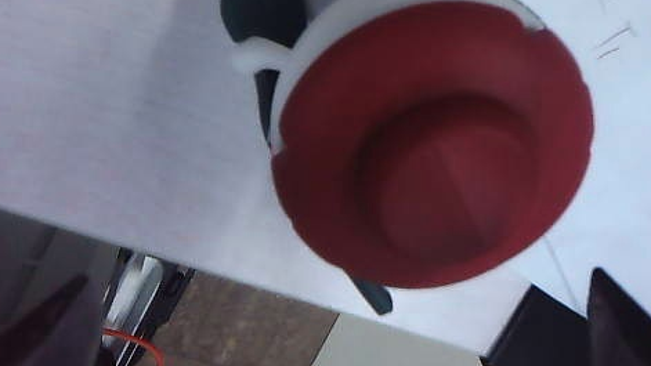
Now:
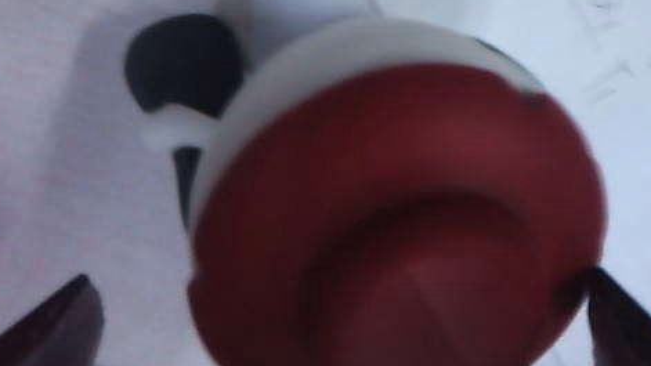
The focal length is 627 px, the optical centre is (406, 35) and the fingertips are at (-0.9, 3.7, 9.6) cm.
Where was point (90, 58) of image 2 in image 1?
[186, 4]
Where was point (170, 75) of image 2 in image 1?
[253, 15]
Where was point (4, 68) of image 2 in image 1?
[119, 10]
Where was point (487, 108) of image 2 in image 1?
[503, 33]
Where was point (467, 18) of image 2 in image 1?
out of view
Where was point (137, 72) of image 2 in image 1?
[230, 10]
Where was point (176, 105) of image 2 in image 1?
[258, 38]
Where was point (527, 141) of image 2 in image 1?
[533, 62]
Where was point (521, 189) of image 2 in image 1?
[527, 97]
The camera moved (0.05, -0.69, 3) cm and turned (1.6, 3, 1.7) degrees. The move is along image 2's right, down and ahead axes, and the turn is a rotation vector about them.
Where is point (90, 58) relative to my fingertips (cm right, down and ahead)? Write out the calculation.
Match in image 1: (186, 4)
Lens distortion: small
Corrected for the turn = (186, 4) rotated by (-1.6, -3, -1.7) degrees = (148, 28)
Shift in x = 148 − 90 = 58 px
Pixels from centre = 148 − 406 = -258 px
Depth = (focal length × move right − pixels from centre × move ahead) ÷ shift = (627 × 0.05 − (-258) × 3) ÷ 58 = (31.35 − (-774)) ÷ 58 = 805.35 ÷ 58 = 13.9 cm
Right of the camera = (x − centre x) × depth ÷ focal length = (90 − 406) × 13.9 ÷ 627 = -7.0 cm
Down from the camera = (y − centre y) × depth ÷ focal length = (58 − 35) × 13.9 ÷ 627 = 0.5 cm
Offset = (right, down, depth) − fingertips = (-7.0, 0.5, 13.9) − (-0.9, 3.7, 9.6) = (-6.1, -3.2, 4.3) cm
If I closed now, would that point be between the fingertips? no
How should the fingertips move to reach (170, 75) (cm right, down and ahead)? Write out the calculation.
Match in image 1: (253, 15)
Lens distortion: small
Corrected for the turn = (253, 15) rotated by (-1.6, -3, -1.7) degrees = (218, 37)
Shift in x = 218 − 170 = 48 px
Pixels from centre = 218 − 406 = -188 px
Depth = (focal length × move right − pixels from centre × move ahead) ÷ shift = (627 × 0.05 − (-188) × 3) ÷ 48 = (31.35 − (-564)) ÷ 48 = 595.35 ÷ 48 = 12.4 cm
Right of the camera = (x − centre x) × depth ÷ focal length = (170 − 406) × 12.4 ÷ 627 = -4.7 cm
Down from the camera = (y − centre y) × depth ÷ focal length = (75 − 35) × 12.4 ÷ 627 = 0.8 cm
Offset = (right, down, depth) − fingertips = (-4.7, 0.8, 12.4) − (-0.9, 3.7, 9.6) = (-3.8, -2.9, 2.8) cm
If I closed now, would that point be between the fingertips? no
